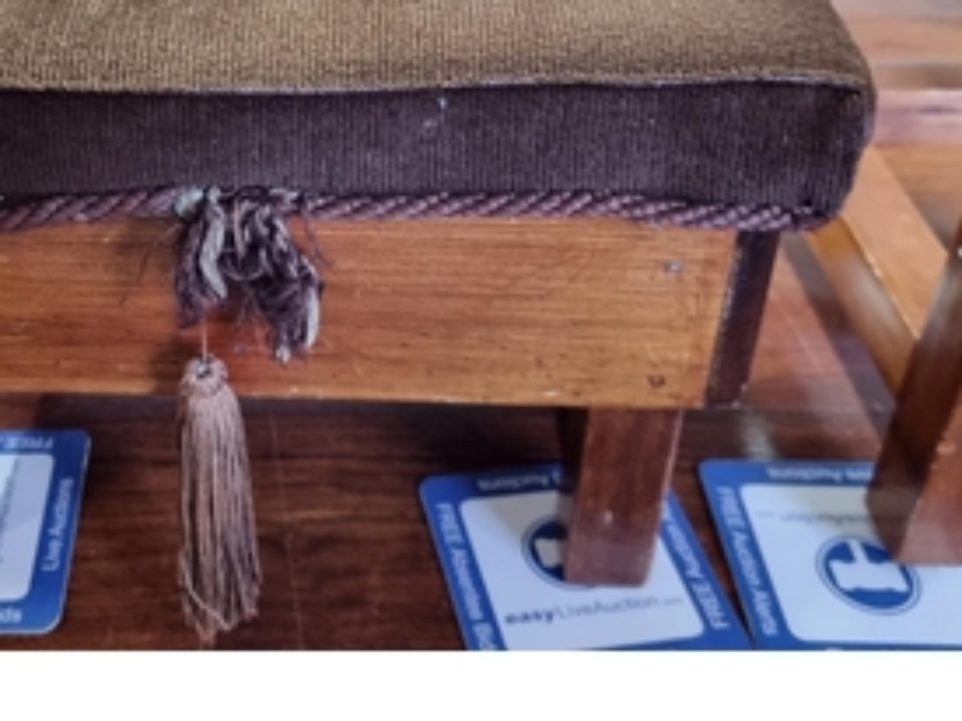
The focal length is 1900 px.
Can the hand, opened 0.01 meters, get around the hanging tassel at pixel (215, 505)? Yes or no?

no

longest dimension the hanging tassel at pixel (215, 505)
Tell me briefly.

About 0.089 meters.

If you stretched a string from the twisted rope cord at pixel (285, 201) straight to the wooden stool frame at pixel (372, 344), how long would it be? Tell me briefly.

roughly 0.071 meters

distance from the brown fabric cushion at pixel (253, 12) to the hanging tassel at pixel (215, 505)? Tell me briefly.

Just about 0.164 meters.

